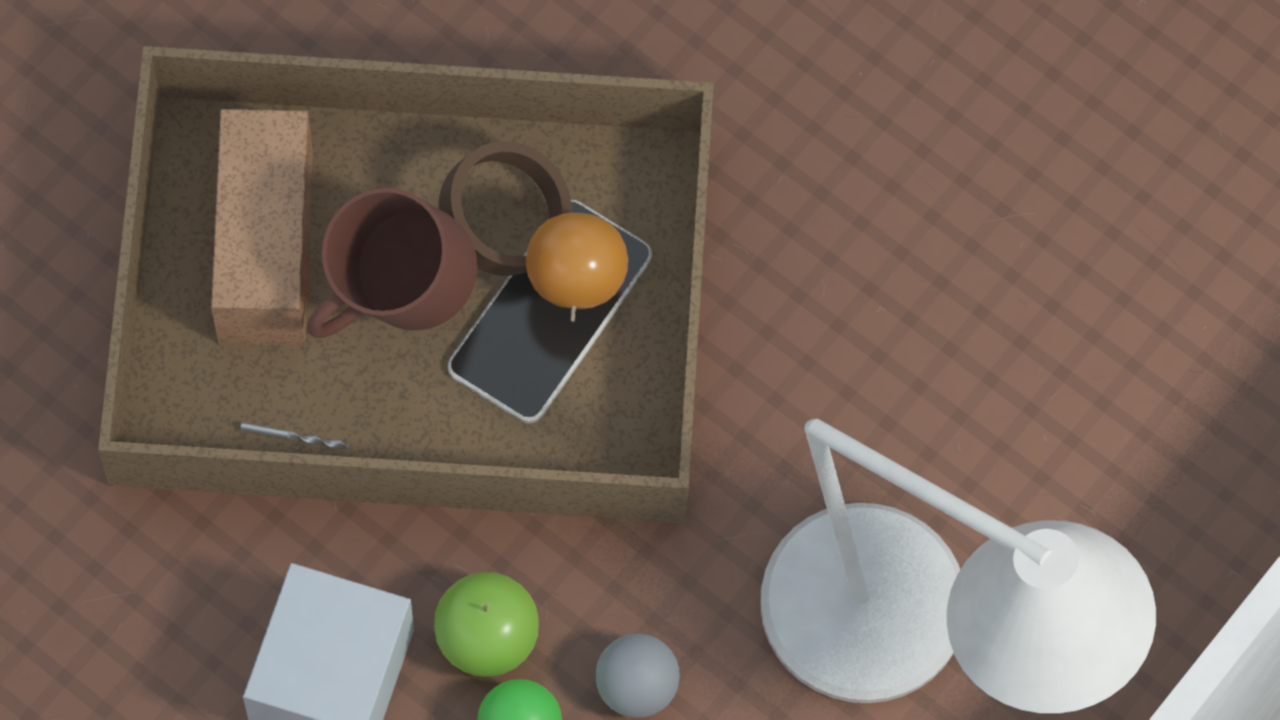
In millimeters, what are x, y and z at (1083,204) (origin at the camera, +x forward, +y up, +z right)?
(3168, 111, 316)

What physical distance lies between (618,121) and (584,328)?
0.159 m

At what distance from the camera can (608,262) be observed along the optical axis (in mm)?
3051

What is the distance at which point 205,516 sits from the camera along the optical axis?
3075 mm

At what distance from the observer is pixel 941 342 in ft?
10.267

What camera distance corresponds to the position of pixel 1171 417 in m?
3.113

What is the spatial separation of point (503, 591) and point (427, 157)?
35.1 centimetres

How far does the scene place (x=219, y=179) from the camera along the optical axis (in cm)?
308.1

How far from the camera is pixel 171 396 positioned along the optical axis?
3102 millimetres

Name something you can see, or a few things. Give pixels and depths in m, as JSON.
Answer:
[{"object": "mug", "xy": [394, 263], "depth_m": 3.085}, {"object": "phone", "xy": [536, 338], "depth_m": 3.113}]

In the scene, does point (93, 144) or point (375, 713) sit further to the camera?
point (93, 144)

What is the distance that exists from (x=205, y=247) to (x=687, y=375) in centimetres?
36.6

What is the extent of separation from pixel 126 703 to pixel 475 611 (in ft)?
0.823

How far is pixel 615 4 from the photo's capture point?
3.216 metres

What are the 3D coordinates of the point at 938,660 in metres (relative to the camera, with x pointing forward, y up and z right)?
(3.030, -0.205, 0.203)

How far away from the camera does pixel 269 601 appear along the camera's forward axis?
10.022 feet
